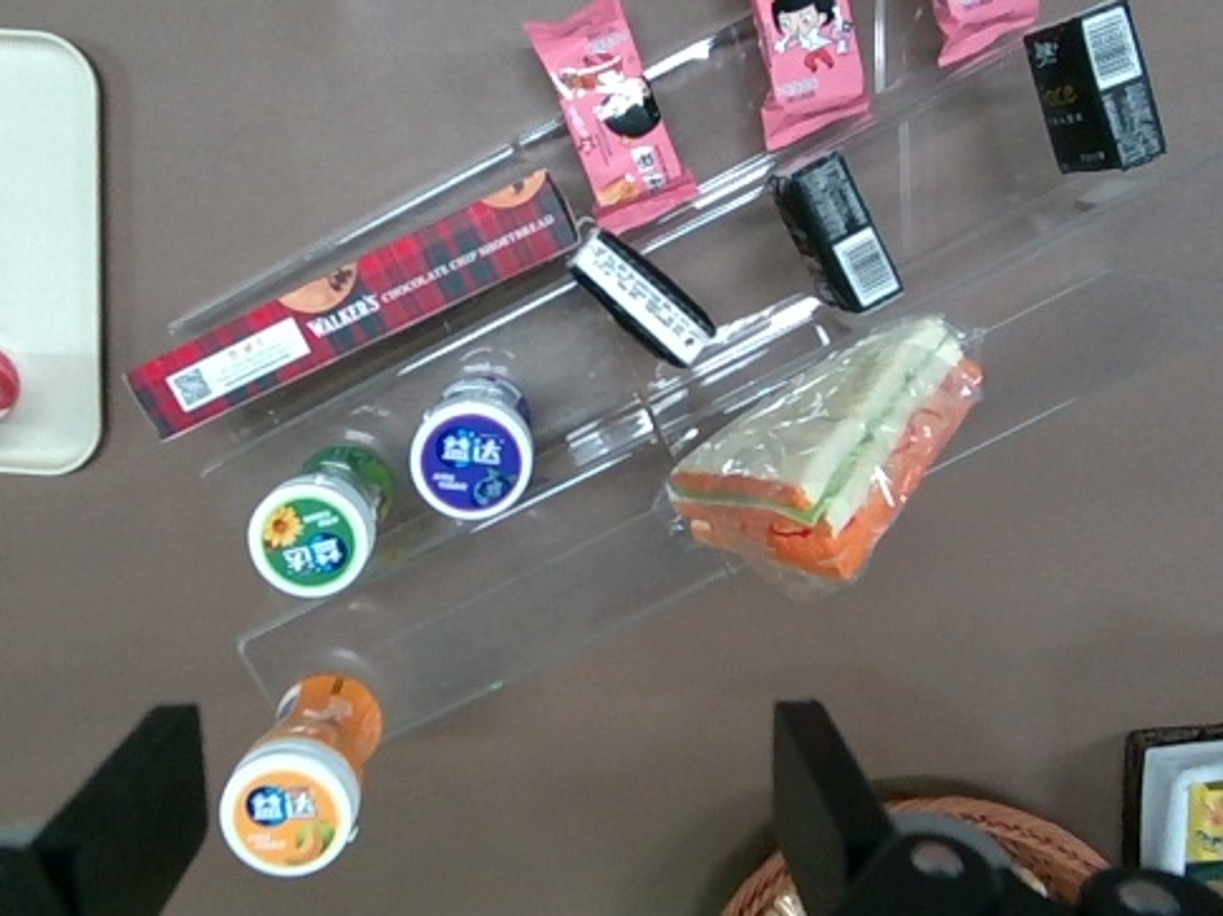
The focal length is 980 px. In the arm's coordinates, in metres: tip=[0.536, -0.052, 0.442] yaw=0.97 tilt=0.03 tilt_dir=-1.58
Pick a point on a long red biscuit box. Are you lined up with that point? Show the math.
Long red biscuit box: at (510, 230)
Spot straight below the gripper: (563, 365)
Offset right in the picture ~ -0.022 m
Offset up in the picture ~ 0.078 m
Picture right, in the arm's axes = (cos(yaw), sin(yaw)) = (cos(0.97), sin(0.97)) = (0.565, 0.825)
Picture up, in the arm's axes = (-sin(yaw), cos(yaw)) = (-0.825, 0.565)
Move = offset right * picture right + offset up * picture up = -0.022 * (0.565, 0.825) + 0.078 * (-0.825, 0.565) = (-0.077, 0.026) m
Target = tip + move = (0.536, -0.052) + (-0.077, 0.026) = (0.459, -0.026) m
Distance to move = sqrt((-0.077)**2 + 0.026**2) = 0.081 m
Lined up (within 0.02 m)? 0.081 >= 0.02, so no
